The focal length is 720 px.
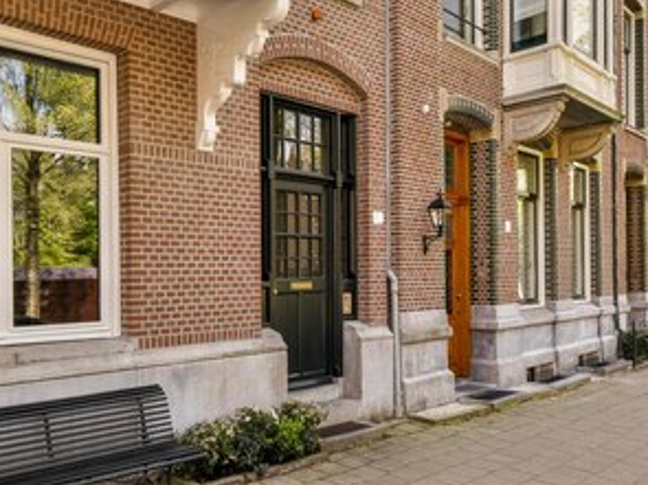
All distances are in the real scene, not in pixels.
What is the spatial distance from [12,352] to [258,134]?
3.09 m

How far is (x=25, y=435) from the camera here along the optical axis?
486 cm

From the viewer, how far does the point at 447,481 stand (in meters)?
6.36

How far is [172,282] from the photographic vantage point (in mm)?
6241

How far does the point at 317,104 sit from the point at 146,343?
10.6 ft

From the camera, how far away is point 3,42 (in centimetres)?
515

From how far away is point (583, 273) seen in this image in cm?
1333

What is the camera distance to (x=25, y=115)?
5.35 meters

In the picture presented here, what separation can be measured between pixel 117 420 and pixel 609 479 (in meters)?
4.21

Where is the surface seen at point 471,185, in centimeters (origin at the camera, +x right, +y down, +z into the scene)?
(212, -85, 1063)

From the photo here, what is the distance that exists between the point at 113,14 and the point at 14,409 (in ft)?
10.3

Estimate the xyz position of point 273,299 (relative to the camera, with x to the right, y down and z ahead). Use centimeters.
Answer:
(-53, 57, 745)

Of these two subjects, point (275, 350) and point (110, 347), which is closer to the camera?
point (110, 347)

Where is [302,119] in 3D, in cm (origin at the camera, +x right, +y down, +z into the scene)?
(-25, -136, 781)

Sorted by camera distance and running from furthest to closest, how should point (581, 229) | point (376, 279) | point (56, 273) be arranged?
point (581, 229), point (376, 279), point (56, 273)

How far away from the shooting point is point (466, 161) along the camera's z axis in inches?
419

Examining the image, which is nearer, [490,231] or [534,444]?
[534,444]

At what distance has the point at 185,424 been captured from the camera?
623cm

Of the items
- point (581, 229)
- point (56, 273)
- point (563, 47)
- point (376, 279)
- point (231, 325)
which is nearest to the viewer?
point (56, 273)

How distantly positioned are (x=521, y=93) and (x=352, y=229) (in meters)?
3.90

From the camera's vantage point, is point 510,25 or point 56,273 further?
point 510,25

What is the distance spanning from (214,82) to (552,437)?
5124 mm

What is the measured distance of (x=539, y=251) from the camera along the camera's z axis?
11862 mm
